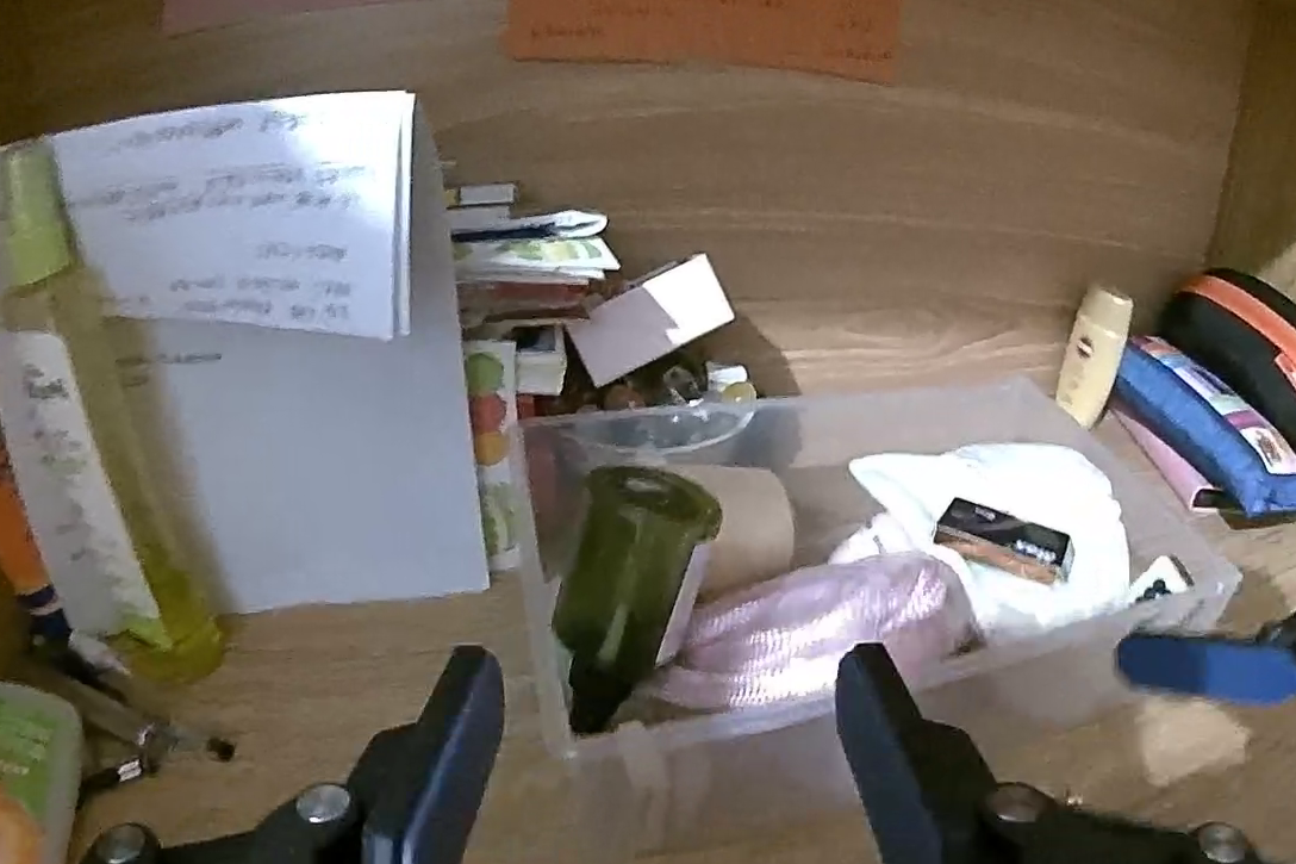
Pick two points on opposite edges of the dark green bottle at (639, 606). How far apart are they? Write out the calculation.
Physical size: about 3.8 cm
Opposite edges: (561, 587), (686, 618)
Apparent size = sqrt((686 - 561)^2 + (618 - 587)^2) = 129 px
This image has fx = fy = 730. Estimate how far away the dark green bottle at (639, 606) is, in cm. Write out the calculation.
Depth = focal length * physical size / apparent size = 730 * 3.8 / 129 = 21.5 cm
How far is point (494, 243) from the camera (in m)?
0.280
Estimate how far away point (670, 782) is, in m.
0.190
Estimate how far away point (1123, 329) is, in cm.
41.5
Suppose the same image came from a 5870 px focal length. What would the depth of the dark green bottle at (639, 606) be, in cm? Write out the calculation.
Depth = focal length * physical size / apparent size = 5870 * 3.8 / 129 = 172.9 cm
